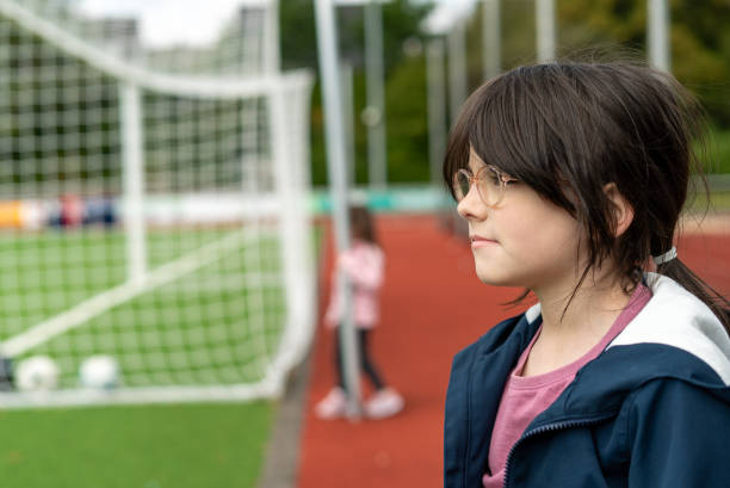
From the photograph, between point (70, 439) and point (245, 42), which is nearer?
point (70, 439)

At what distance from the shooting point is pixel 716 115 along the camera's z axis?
7371mm

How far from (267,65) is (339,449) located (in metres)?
3.17

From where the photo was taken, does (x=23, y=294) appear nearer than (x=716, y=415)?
No

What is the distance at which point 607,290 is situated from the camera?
1153 millimetres

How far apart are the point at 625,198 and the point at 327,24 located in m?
3.57

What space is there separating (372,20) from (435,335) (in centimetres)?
2578

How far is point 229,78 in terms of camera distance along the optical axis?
20.9 ft

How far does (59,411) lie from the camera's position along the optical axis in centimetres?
504

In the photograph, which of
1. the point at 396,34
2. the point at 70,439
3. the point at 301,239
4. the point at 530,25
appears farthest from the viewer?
the point at 396,34

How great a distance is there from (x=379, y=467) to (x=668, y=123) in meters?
3.29

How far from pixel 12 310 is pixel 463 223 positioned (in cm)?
882

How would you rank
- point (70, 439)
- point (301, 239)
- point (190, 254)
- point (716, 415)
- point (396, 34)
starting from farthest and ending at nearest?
point (396, 34)
point (190, 254)
point (301, 239)
point (70, 439)
point (716, 415)

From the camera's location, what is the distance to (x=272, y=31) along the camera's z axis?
5934 millimetres

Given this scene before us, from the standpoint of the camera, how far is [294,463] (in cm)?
411

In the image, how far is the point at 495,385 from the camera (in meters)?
1.22

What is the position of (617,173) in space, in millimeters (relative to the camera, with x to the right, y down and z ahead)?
(347, -97, 1041)

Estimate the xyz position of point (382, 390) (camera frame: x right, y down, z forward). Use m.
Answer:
(0.11, 0.97, 4.99)

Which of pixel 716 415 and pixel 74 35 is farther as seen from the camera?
pixel 74 35

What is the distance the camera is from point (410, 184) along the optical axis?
3238 centimetres

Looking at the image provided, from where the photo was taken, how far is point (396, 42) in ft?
132

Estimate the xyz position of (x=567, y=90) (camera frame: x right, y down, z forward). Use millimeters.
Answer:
(284, -216, 1062)

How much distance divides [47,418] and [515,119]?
4.63 m
